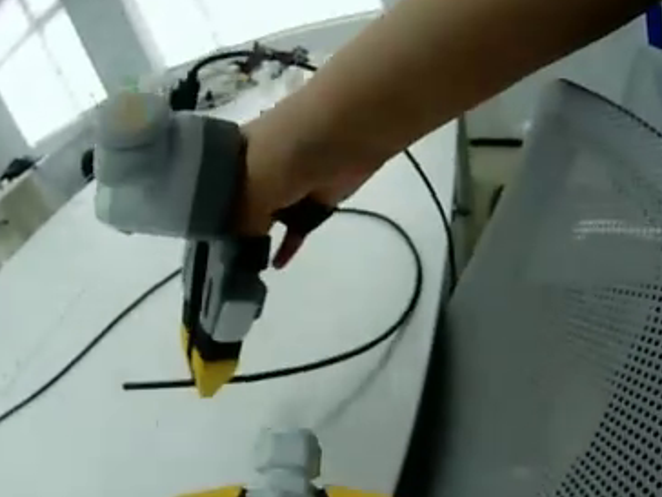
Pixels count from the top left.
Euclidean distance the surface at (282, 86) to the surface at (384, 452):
137.0 cm
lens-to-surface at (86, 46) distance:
247.0 cm
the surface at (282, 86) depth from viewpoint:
137.1 cm
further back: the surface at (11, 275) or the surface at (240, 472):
the surface at (11, 275)
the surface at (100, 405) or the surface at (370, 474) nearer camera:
the surface at (370, 474)
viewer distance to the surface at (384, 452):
25.8 cm
